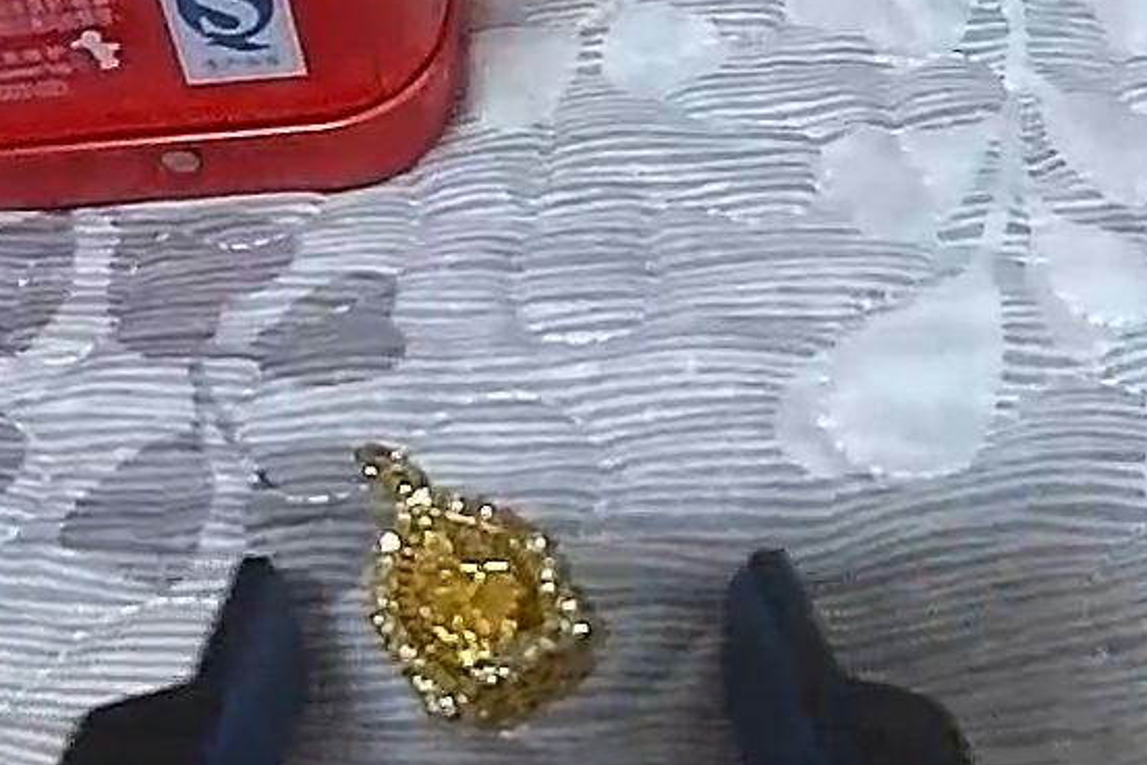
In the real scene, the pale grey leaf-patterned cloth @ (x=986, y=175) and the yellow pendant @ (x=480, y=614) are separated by 3 in, point to point.
